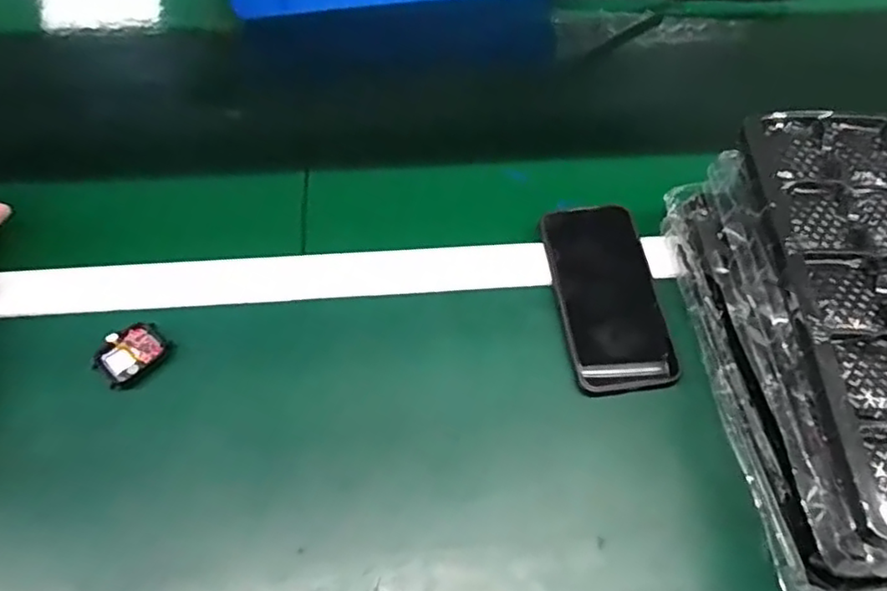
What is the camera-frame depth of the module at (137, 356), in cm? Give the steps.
Edge pixels: (104, 376), (158, 329)
Real span across the line of sight ~ 5.2 cm
Span in the image = sqrt((158 - 104)**2 + (376 - 329)**2) = 72 px
Focal length ~ 640 px
Depth = focal length * real span / span in the image = 640 * 5.2 / 72 = 46.2 cm
